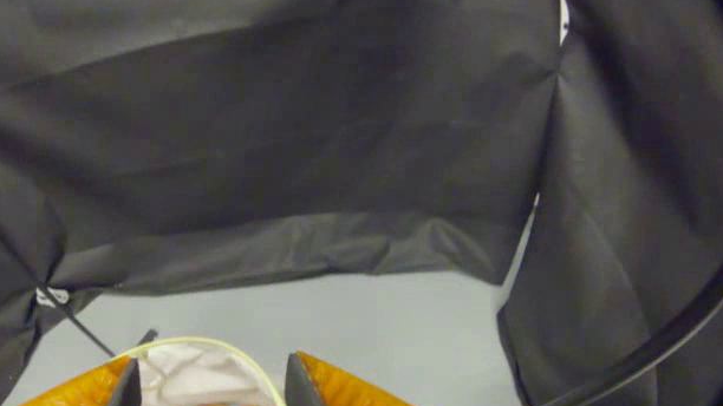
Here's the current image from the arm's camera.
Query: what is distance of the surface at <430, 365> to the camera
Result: ~0.926 m
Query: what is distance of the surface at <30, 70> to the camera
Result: ~0.534 m
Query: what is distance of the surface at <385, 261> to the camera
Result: ~1.202 m
